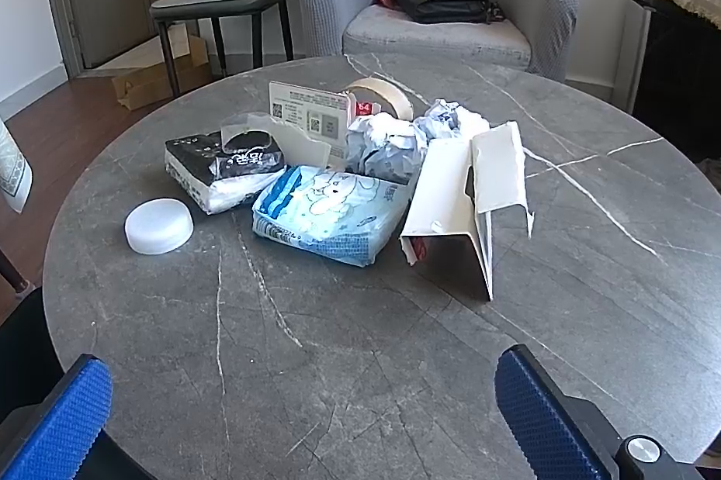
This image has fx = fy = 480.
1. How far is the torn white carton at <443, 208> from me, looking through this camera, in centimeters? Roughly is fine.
Roughly 21 cm from the viewpoint.
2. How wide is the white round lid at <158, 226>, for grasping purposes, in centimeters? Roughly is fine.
Maybe 4 cm.
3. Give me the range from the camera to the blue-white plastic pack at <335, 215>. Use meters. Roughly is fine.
It's about 0.25 m away.
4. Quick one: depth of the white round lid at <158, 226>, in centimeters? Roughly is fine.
I'd estimate 26 cm.
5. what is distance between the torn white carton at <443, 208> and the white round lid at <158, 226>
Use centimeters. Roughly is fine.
About 15 cm apart.
